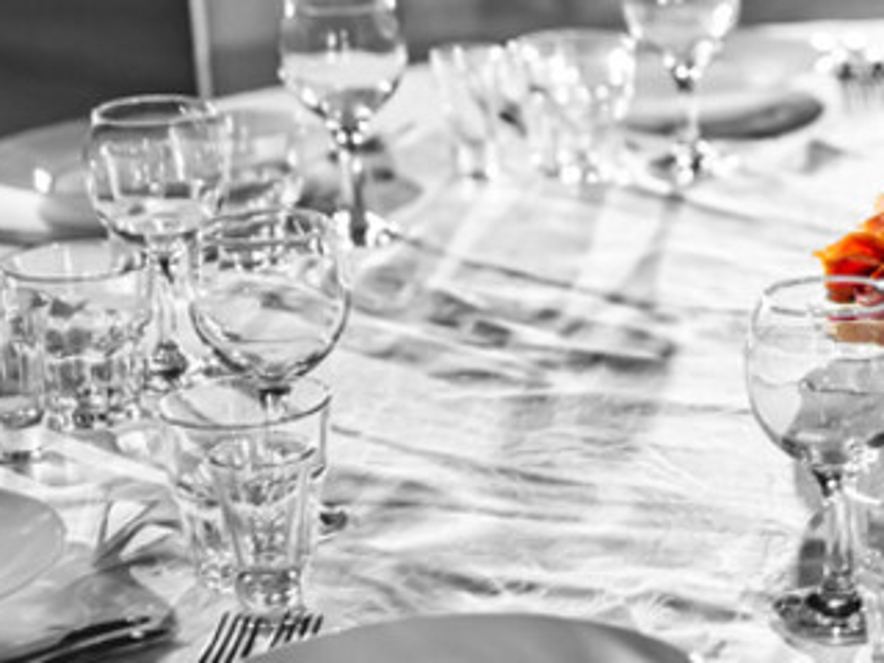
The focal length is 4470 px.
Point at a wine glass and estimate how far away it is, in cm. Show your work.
Pixel: (830, 415)
Opposite edges: (824, 642), (832, 280)
Size in the image = √((832 − 824)² + (642 − 280)²) = 362 px
Actual size ≈ 18.7 cm
Distance = focal length × actual size ÷ size in the image = 4470 × 18.7 ÷ 362 = 230.9 cm
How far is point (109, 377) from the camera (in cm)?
257.4
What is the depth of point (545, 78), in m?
3.070
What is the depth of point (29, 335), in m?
2.519
